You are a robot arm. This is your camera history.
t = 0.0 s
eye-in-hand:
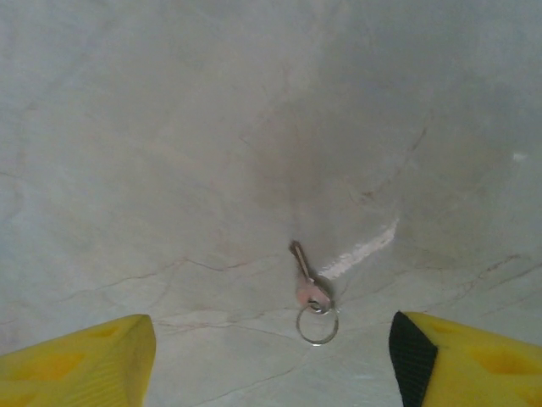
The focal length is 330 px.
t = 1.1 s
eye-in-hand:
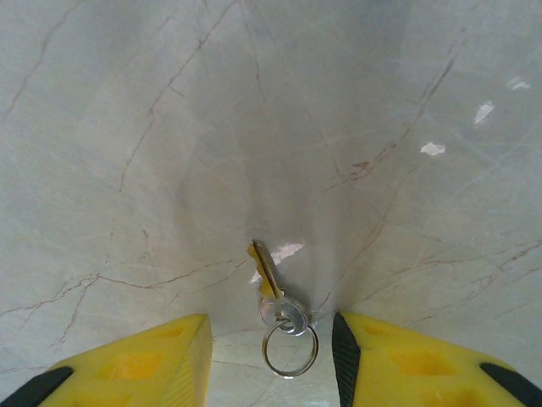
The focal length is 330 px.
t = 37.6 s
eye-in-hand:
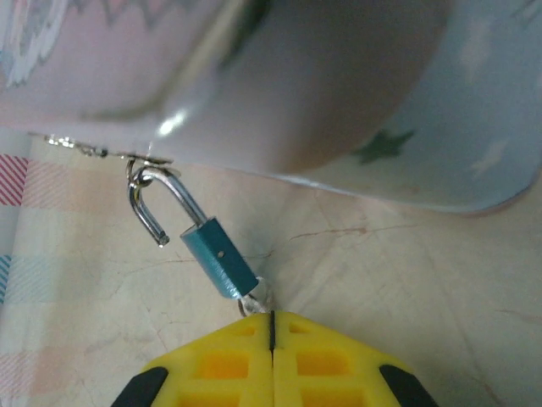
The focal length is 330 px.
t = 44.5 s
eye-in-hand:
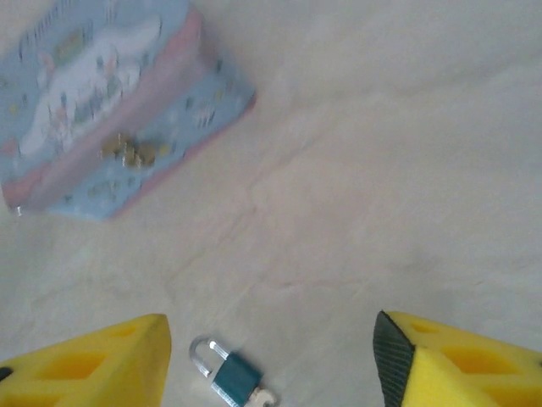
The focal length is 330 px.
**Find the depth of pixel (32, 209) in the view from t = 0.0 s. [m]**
Roughly 0.158 m.

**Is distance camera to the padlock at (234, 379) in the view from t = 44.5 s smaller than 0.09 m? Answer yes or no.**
no

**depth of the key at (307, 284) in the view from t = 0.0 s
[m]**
0.123 m, roughly.

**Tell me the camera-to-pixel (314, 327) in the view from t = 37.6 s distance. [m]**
Around 0.079 m.

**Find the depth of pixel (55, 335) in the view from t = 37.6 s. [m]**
That's 0.293 m.

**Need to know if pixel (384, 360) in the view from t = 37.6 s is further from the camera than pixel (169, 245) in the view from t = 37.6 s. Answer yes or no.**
no

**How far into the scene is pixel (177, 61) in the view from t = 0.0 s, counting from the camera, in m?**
0.100 m or so.

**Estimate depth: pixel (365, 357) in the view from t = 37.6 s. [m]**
Depth: 0.066 m.

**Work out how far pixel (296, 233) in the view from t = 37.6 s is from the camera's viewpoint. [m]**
Somewhere near 0.109 m.

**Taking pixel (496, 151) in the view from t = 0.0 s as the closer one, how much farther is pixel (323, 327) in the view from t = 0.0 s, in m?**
Something like 0.047 m.

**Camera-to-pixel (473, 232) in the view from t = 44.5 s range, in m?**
Roughly 0.178 m.

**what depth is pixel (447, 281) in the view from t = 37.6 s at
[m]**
Roughly 0.075 m.

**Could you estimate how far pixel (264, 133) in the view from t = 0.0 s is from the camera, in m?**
0.102 m from the camera.

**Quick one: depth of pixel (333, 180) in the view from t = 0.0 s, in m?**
0.101 m from the camera.

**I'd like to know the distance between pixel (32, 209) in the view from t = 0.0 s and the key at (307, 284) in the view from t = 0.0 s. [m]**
I'd say 0.134 m.

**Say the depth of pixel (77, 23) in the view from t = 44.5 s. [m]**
0.221 m, roughly.

